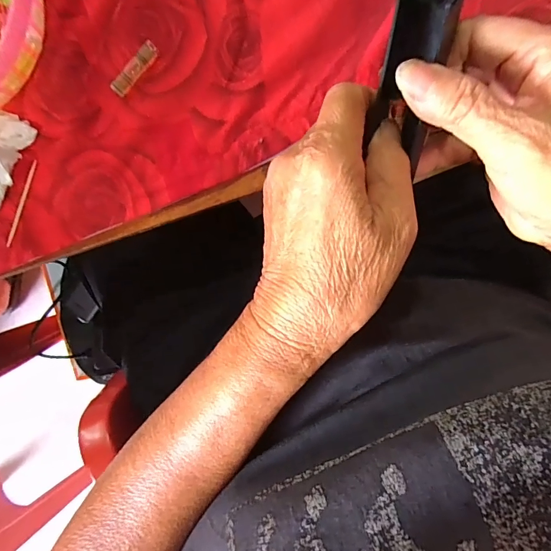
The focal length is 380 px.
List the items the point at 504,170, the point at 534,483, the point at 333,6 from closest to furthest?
the point at 534,483, the point at 504,170, the point at 333,6

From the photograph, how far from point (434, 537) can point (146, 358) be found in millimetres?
284

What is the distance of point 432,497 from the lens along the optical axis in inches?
5.81

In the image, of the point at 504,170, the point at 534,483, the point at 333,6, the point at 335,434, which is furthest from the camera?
the point at 333,6

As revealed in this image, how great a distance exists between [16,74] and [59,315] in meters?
0.485

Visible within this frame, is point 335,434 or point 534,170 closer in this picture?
point 534,170

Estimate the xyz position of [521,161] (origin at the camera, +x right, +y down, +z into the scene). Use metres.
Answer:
(0.103, -0.047, 0.157)

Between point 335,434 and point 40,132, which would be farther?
point 40,132

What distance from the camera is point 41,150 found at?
26.1 centimetres

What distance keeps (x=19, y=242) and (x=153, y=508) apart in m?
0.201

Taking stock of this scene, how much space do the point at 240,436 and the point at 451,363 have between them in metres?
0.113

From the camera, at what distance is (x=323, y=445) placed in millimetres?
186

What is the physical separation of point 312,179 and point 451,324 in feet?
0.391

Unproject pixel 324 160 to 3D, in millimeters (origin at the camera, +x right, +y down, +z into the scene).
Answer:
(21, -49, 161)

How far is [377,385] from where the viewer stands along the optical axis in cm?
19.5

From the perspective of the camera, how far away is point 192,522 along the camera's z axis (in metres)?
0.192

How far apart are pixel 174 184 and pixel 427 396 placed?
0.670ft

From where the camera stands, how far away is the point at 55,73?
0.839 feet

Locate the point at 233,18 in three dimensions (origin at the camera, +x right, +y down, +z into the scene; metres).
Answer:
(-0.028, -0.173, 0.254)

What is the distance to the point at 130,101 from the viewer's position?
0.259 m

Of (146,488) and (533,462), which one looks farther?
(146,488)

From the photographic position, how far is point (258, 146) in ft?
0.850

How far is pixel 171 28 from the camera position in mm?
255
